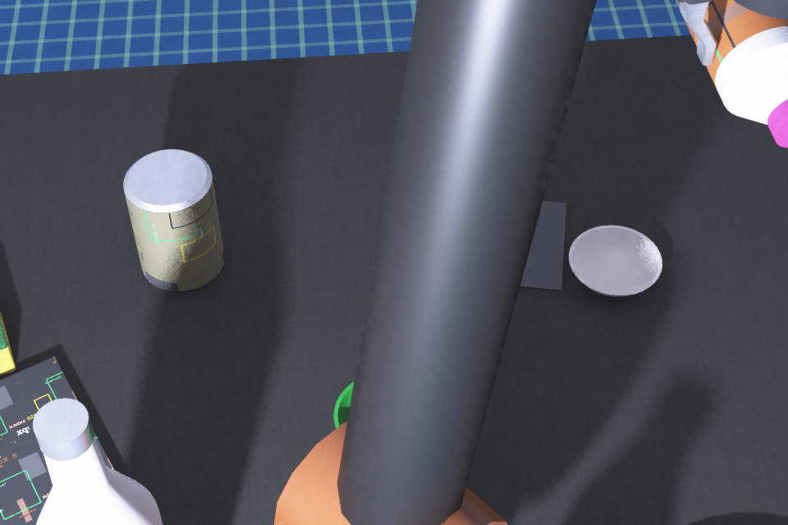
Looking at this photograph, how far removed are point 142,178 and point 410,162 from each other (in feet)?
1.79

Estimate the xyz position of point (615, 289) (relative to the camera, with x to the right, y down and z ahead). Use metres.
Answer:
(0.194, 0.023, 1.168)

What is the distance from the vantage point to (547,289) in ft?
3.85

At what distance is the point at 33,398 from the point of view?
1082 mm

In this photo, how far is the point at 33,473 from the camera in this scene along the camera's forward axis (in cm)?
103.5

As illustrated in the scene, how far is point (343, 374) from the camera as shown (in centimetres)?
111.5

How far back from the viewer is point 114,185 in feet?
4.13

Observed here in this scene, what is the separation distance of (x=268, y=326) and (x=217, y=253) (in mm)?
80

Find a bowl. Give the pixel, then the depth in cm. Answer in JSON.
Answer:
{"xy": [615, 260], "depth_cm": 119.0}

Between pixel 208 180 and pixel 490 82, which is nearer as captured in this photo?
pixel 490 82

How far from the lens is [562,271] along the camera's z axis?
1184 mm

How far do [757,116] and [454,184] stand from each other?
0.915ft

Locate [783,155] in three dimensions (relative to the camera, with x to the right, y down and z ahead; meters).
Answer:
(0.374, -0.103, 1.281)

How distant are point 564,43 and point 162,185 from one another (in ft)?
2.00

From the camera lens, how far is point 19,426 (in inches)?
41.87

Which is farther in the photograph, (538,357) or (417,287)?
(538,357)

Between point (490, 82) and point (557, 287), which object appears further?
point (557, 287)

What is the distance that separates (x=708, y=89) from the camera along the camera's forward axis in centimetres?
134.4
